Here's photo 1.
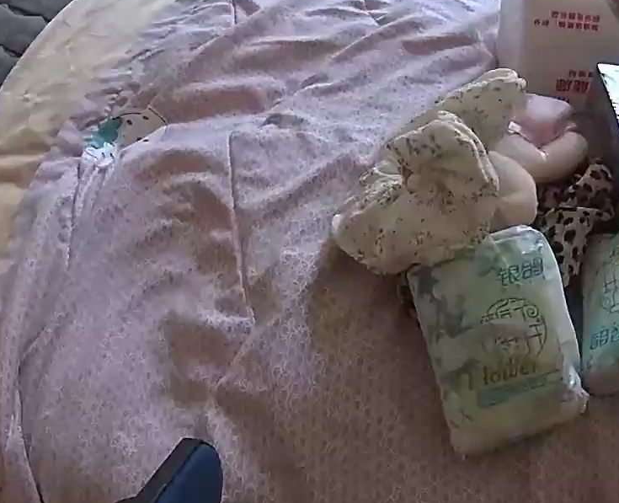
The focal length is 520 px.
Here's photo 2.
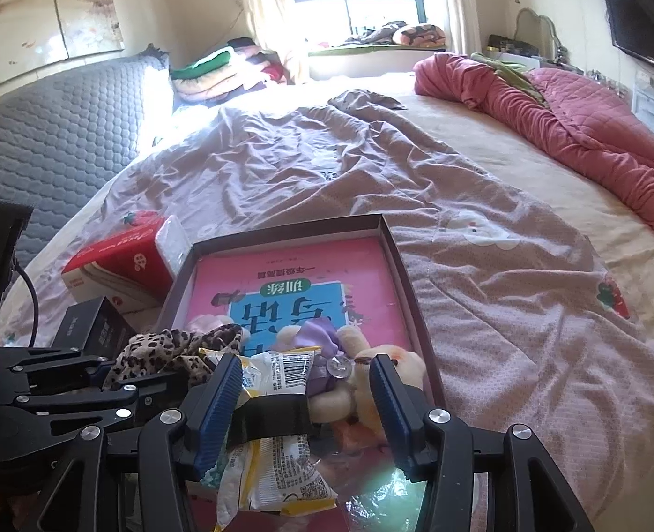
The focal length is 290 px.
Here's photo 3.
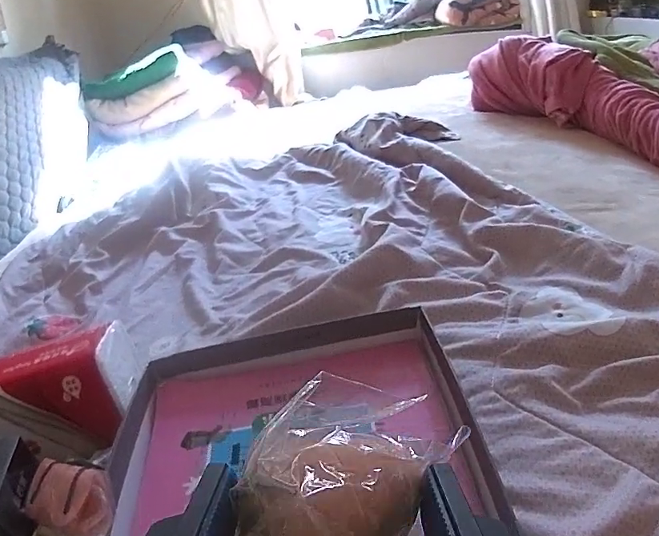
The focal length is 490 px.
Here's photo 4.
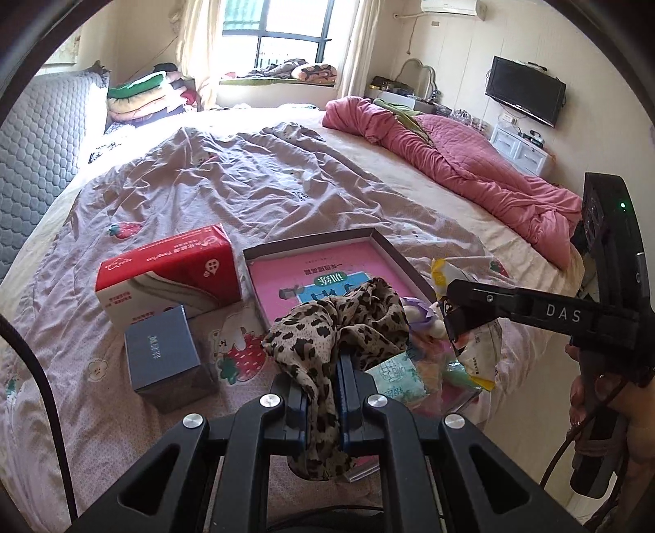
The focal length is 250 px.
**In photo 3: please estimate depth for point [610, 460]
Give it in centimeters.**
23.6 cm

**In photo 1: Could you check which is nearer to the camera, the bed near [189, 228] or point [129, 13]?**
the bed near [189, 228]

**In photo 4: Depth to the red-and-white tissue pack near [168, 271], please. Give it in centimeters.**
23.3 cm

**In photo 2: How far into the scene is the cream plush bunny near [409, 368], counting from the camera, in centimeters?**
15.9 cm

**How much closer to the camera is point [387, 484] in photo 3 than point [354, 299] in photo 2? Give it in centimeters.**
16.0 cm

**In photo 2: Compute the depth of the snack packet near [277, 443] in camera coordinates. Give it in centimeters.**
10.6 cm

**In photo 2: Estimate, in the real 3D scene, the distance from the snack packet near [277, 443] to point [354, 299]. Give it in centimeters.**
17.1 cm

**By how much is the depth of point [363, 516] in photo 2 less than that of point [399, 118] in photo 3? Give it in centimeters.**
85.3 cm

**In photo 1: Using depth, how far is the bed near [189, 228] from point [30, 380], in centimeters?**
11.5 cm

